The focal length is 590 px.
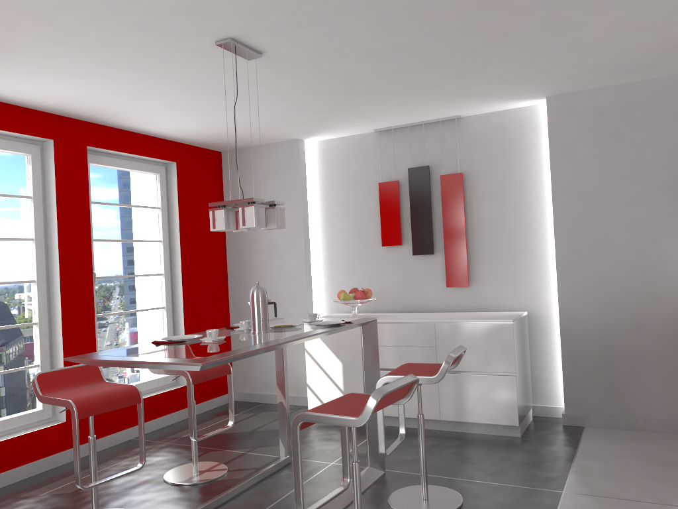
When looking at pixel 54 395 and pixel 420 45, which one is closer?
pixel 54 395

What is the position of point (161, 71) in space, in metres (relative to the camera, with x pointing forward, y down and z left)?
(3.61, -1.13, 1.09)

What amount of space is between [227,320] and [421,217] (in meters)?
2.30

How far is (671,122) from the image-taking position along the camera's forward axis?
14.0ft

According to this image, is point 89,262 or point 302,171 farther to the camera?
point 302,171

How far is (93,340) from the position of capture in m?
4.61

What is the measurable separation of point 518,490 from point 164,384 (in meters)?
3.33

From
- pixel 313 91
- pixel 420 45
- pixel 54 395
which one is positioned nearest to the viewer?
pixel 54 395

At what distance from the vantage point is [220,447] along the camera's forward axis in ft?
14.9

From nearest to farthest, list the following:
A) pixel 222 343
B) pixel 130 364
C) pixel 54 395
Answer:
1. pixel 130 364
2. pixel 222 343
3. pixel 54 395

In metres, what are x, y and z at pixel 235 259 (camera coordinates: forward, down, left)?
(6.10, 0.05, 1.08)

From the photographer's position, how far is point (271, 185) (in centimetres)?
589

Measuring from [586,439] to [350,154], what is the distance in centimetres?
320

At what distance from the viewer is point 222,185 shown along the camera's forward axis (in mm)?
6144

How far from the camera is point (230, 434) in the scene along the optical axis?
486cm

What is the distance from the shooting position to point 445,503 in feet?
10.6

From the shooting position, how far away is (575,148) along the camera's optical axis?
15.0 feet

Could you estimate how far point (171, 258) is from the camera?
220 inches

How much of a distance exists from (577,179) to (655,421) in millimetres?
1888

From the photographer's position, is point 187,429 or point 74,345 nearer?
point 74,345

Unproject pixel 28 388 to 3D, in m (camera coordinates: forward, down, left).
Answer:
(4.25, 0.97, 2.24)

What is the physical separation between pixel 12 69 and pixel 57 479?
105 inches

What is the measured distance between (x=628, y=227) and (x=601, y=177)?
426 millimetres
